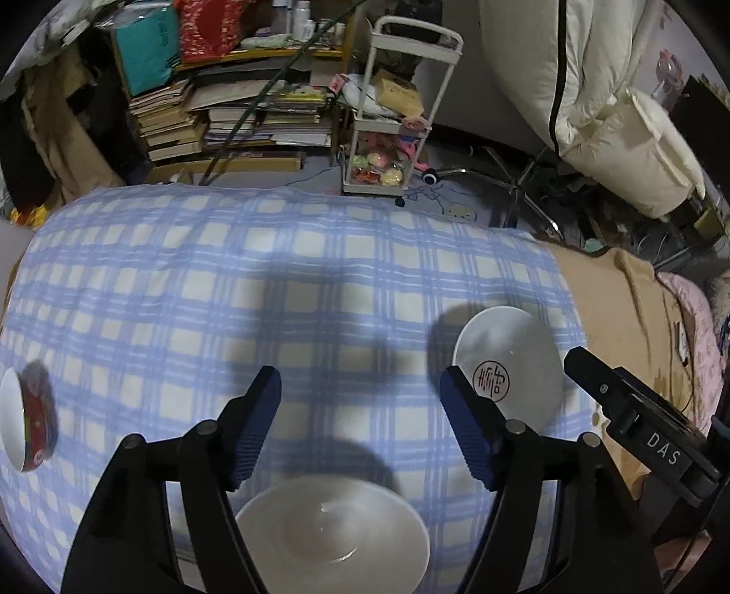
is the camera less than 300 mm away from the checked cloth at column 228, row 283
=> yes
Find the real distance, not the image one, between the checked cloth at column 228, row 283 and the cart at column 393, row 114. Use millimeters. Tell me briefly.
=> 579 mm or so.
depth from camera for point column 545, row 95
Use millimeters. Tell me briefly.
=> Close to 344 mm.
